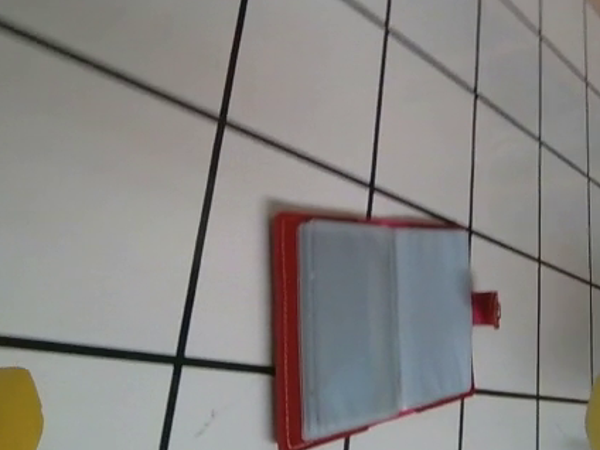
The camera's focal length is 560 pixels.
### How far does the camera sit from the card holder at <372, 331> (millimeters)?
about 280 millimeters

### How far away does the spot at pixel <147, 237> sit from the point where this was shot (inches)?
about 8.4 inches

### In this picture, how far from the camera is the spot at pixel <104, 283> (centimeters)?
about 20.1 centimeters

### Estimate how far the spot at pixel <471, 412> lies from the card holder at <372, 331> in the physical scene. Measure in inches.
about 4.6 inches

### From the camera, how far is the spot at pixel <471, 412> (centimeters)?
about 35.0 centimeters

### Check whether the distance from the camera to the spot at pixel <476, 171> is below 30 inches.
yes

